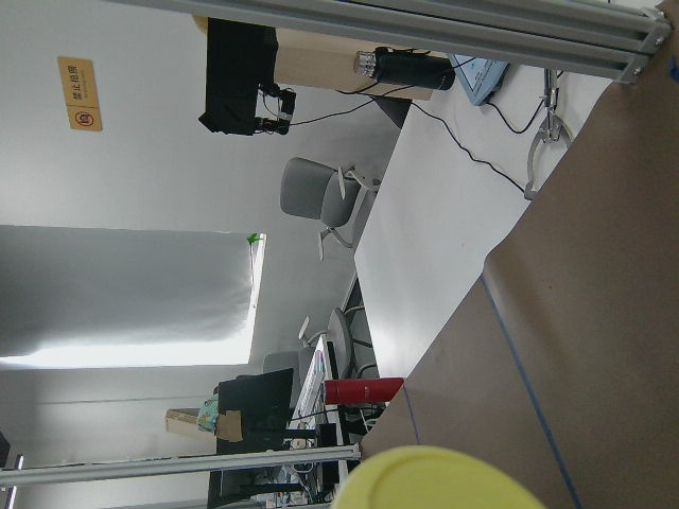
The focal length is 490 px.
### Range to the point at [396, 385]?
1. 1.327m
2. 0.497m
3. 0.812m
1

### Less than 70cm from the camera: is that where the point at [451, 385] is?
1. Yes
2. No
2

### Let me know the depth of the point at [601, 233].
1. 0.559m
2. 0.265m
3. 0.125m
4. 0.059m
1

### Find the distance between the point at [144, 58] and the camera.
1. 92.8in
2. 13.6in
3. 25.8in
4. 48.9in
1

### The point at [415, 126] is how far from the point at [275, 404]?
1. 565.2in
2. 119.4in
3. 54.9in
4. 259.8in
3

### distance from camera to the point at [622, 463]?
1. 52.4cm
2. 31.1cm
1

